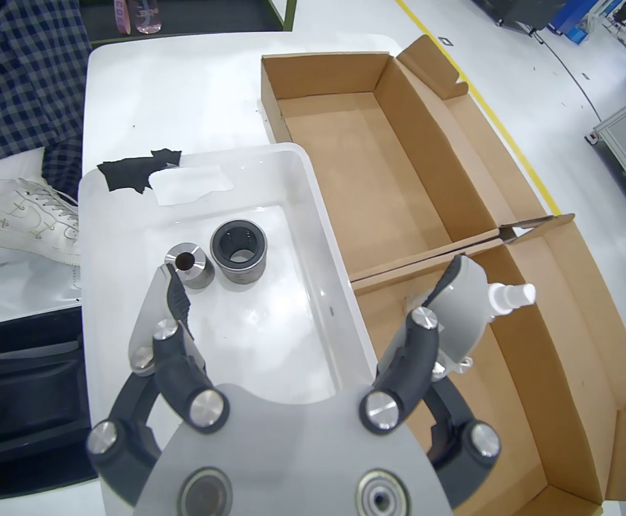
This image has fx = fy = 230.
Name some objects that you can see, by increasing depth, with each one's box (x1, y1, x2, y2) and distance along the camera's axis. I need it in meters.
1. white plastic bottle: [488, 283, 536, 317]; 0.175 m
2. metal cylinder with hole: [164, 242, 215, 289]; 0.230 m
3. metal cylinder with hole: [211, 219, 267, 284]; 0.262 m
4. white plastic bin: [79, 143, 376, 422]; 0.266 m
5. open cardboard box: [262, 38, 519, 280]; 0.355 m
6. clear pink bottle: [129, 0, 162, 34]; 0.605 m
7. black plastic tray: [81, 0, 283, 47]; 0.675 m

